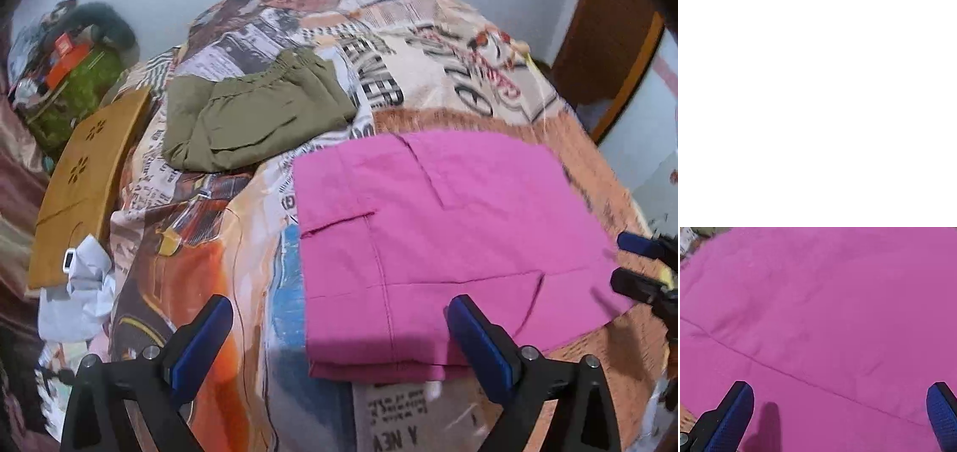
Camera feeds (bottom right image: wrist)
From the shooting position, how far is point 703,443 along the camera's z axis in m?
0.074

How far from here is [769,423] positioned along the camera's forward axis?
134 millimetres

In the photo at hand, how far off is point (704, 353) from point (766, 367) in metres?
0.050

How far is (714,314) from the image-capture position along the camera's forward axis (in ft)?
0.593

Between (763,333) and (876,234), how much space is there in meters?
0.120

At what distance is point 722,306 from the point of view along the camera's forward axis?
18.4 cm

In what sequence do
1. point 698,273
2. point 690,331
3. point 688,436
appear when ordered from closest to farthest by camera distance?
1. point 688,436
2. point 690,331
3. point 698,273

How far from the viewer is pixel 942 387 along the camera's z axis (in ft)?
0.326

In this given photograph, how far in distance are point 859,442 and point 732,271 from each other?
0.546 ft

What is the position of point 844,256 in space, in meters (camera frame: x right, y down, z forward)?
(0.020, -0.063, 0.191)

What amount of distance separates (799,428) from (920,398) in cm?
6.6

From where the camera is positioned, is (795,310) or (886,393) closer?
(886,393)

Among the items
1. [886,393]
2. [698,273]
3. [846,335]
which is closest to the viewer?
[886,393]

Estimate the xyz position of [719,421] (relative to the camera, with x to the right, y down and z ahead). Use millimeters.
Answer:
(-35, 29, 86)

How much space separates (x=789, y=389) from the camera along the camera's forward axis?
145 millimetres

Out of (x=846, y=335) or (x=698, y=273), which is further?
(x=698, y=273)

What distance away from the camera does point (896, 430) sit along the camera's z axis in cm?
12.2

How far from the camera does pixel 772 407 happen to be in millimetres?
139

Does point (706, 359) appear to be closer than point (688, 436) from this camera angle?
No

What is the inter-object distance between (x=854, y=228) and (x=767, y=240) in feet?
0.256

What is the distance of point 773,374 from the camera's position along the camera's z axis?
0.497 feet

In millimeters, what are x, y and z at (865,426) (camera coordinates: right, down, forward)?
(23, 44, 126)

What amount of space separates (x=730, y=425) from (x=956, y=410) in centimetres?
8.3
